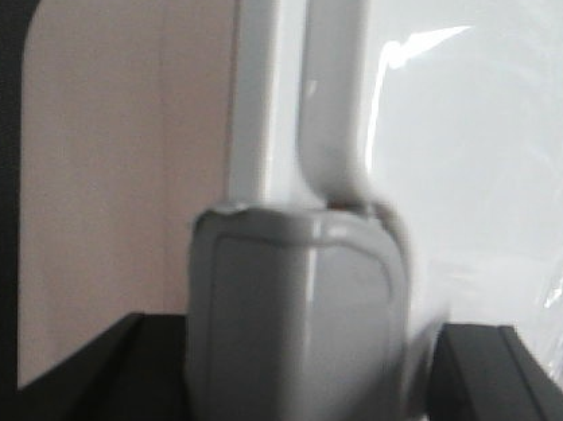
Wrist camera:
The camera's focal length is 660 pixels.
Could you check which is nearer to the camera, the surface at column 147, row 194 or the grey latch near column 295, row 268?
grey latch near column 295, row 268
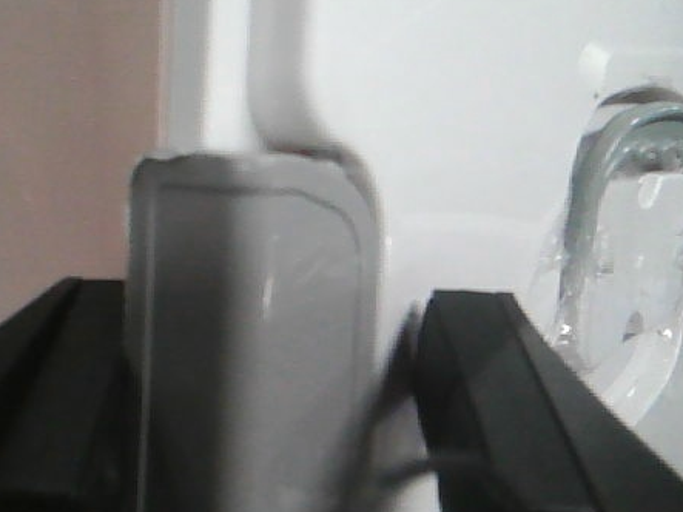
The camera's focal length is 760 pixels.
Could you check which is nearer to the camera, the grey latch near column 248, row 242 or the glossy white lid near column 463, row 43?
grey latch
